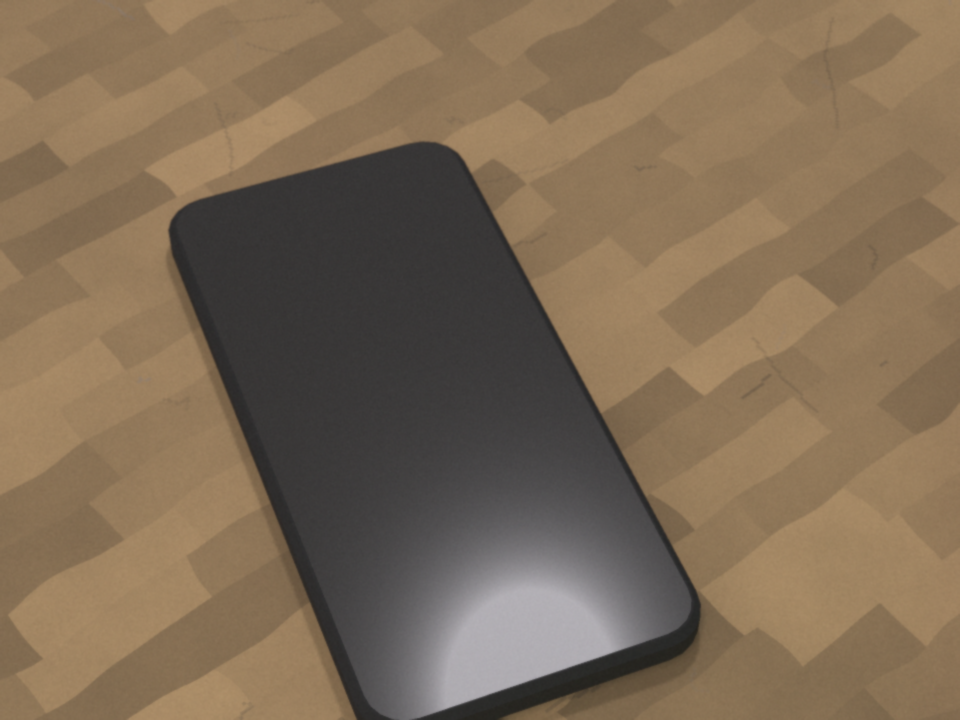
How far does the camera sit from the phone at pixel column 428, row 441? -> 42 centimetres
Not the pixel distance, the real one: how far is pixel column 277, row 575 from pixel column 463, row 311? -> 7 centimetres
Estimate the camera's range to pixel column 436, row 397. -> 43 centimetres
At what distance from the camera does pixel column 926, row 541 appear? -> 42 centimetres
